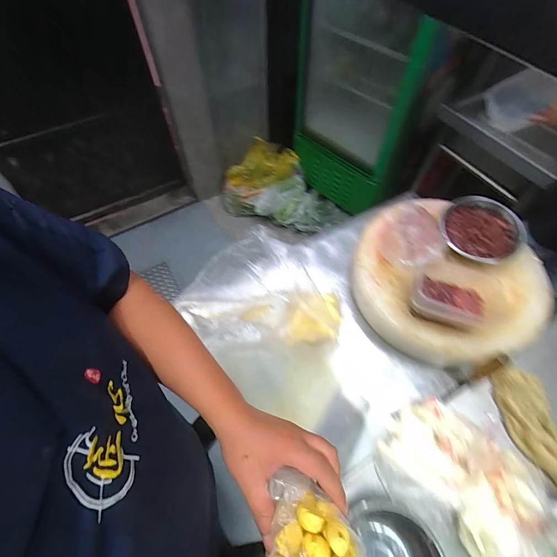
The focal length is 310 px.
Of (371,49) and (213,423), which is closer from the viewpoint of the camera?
(213,423)

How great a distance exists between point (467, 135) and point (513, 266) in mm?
619

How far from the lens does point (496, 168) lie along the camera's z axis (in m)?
1.082

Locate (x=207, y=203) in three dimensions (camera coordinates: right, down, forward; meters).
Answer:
(-0.427, -0.454, 1.860)

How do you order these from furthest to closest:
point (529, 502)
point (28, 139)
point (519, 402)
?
point (28, 139) > point (519, 402) > point (529, 502)

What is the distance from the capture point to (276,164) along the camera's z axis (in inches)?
64.33

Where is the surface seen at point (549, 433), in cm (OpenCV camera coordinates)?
(49.5, 28.3, 56.3)

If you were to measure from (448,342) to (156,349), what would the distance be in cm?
55.1

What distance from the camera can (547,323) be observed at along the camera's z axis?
68.7 centimetres

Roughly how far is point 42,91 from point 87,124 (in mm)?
189

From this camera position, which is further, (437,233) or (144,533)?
(437,233)

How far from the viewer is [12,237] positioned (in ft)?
0.759

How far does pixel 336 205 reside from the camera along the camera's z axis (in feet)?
6.026

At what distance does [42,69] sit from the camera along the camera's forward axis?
1197 mm

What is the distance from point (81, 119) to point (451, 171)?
1656 millimetres

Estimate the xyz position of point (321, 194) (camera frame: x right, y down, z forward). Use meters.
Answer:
(0.256, -0.494, 1.823)

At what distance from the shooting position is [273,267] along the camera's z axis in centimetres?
62.0

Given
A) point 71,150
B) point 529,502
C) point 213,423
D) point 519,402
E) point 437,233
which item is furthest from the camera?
point 71,150

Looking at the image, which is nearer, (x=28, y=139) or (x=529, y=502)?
(x=529, y=502)

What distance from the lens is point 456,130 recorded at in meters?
1.077

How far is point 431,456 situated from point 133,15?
1.614 metres

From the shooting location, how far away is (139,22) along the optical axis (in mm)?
1125

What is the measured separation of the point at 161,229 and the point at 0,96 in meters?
0.815
